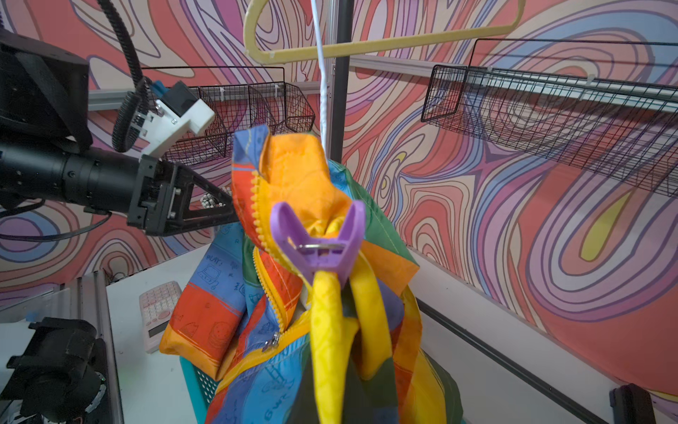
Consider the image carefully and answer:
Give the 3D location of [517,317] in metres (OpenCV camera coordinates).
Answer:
(0.463, 0.240, 0.576)

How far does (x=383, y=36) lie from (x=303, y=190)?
71.6cm

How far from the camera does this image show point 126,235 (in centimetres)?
60.4

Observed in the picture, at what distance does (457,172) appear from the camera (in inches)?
24.16

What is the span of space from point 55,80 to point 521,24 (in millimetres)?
678

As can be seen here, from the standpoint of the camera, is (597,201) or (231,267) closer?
(231,267)

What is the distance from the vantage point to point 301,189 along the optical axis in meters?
0.11

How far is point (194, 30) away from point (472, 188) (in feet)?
2.42

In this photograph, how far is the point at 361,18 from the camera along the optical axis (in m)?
0.68

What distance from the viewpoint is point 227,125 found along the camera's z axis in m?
0.64

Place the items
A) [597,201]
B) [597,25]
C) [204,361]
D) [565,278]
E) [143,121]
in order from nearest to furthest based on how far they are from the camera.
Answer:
[143,121] → [204,361] → [597,25] → [597,201] → [565,278]

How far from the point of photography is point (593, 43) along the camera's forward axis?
1.281 ft

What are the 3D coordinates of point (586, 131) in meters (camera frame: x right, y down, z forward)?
(0.465, -0.135, 0.425)

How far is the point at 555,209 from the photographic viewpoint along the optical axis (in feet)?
1.60

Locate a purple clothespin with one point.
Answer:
(328, 262)

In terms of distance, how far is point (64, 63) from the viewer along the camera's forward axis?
0.624ft

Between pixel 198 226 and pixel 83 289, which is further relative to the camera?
pixel 83 289

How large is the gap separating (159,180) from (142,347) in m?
0.39
